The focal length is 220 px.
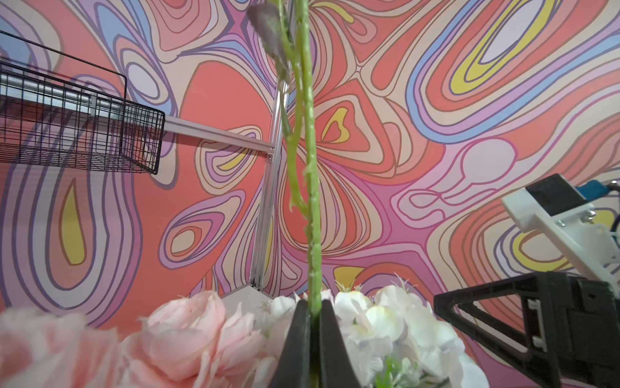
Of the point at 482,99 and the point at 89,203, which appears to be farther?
the point at 482,99

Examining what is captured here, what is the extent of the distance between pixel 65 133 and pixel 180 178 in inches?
7.99

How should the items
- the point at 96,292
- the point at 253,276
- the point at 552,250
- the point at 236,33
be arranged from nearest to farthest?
the point at 552,250 → the point at 96,292 → the point at 236,33 → the point at 253,276

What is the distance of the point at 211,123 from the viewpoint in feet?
1.89

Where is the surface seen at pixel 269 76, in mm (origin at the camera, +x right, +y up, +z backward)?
(-140, 349, -706)

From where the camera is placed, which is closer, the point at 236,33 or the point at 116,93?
the point at 116,93

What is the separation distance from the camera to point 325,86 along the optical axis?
25.85 inches

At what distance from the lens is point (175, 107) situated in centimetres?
50.1

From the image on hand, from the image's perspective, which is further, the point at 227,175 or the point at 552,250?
the point at 227,175

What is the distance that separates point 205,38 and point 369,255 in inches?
26.01

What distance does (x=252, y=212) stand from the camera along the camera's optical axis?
2.461 ft

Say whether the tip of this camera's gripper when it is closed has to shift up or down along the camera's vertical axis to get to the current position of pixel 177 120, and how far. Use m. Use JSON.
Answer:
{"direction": "up", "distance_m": 0.193}

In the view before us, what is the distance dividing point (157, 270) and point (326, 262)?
44.1 centimetres

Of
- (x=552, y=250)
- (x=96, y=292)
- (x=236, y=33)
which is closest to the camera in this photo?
(x=552, y=250)

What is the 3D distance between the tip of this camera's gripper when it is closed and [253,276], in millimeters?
772

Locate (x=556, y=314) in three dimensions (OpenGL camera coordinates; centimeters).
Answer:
(15.5, -7.3, -13.7)

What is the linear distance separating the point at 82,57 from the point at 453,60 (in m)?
0.72

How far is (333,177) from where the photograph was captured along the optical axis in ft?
2.11

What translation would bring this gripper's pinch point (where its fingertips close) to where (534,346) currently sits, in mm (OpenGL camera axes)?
(149, -46, -50)

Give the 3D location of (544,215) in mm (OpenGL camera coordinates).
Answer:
(202, -20, -188)

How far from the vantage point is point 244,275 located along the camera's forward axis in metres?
0.77

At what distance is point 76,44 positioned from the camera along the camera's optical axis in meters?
0.36

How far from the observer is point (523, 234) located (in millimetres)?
423

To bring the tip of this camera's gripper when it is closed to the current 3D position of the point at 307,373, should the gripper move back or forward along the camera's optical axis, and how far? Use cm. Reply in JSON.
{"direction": "back", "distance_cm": 3.4}

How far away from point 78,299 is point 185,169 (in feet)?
1.01

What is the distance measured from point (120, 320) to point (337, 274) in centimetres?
52.3

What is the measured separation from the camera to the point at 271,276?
0.79 m
